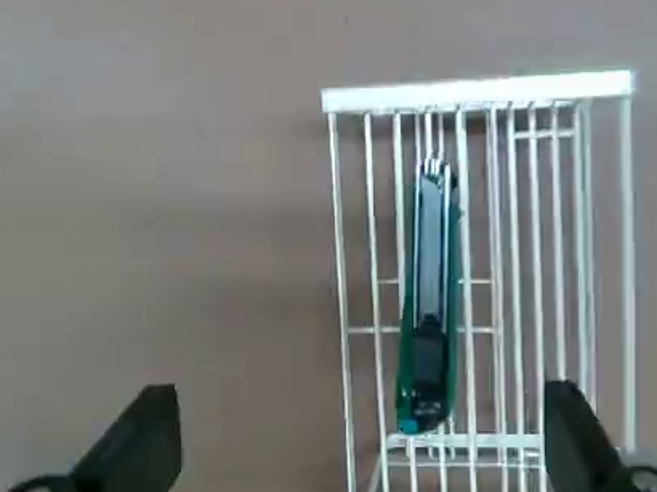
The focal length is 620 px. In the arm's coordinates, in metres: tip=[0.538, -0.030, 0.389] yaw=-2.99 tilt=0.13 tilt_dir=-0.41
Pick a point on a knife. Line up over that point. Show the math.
Knife: pixel (430, 294)
Going straight down, the gripper lands at: (431, 238)
Gap right in the image ≈ -0.001 m
Gap up in the image ≈ -0.034 m
Image right, in the arm's axes = (cos(yaw), sin(yaw)) = (cos(-2.99), sin(-2.99)) = (-0.989, -0.151)
Image up, in the arm's axes = (-sin(yaw), cos(yaw)) = (0.151, -0.989)
Move = gap right × image right + gap up × image up = -0.001 × (-0.989, -0.151) + (-0.034) × (0.151, -0.989) = (-0.004, 0.034) m
Target = tip + move = (0.538, -0.030) + (-0.004, 0.034) = (0.534, 0.004) m
Distance to move = √((-0.004)² + 0.034²) = 0.034 m
Lined up before the move (within 0.02 m)? 0.034 ≥ 0.02, so no
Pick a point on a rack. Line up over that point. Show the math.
Rack: pixel (479, 90)
Going straight down, the gripper lands at: (431, 238)
Gap right in the image ≈ 0.030 m
Gap up in the image ≈ 0.089 m
Image right, in the arm's axes = (cos(yaw), sin(yaw)) = (cos(-2.99), sin(-2.99)) = (-0.989, -0.151)
Image up, in the arm's axes = (-sin(yaw), cos(yaw)) = (0.151, -0.989)
Move = gap right × image right + gap up × image up = 0.030 × (-0.989, -0.151) + 0.089 × (0.151, -0.989) = (-0.016, -0.093) m
Target = tip + move = (0.538, -0.030) + (-0.016, -0.093) = (0.522, -0.123) m
Distance to move = √((-0.016)² + (-0.093)²) = 0.094 m
Lined up before the move (within 0.02 m)? 0.094 ≥ 0.02, so no
